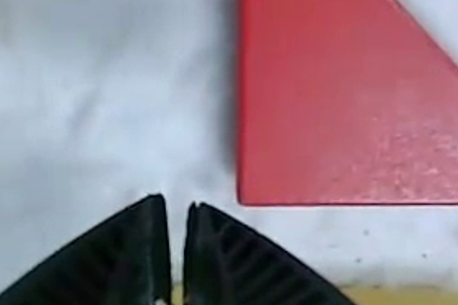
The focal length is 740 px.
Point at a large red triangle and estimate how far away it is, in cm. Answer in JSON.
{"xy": [357, 84], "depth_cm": 13.6}
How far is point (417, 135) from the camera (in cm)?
14.0
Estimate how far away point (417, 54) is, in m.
0.13
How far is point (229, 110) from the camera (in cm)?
14.7
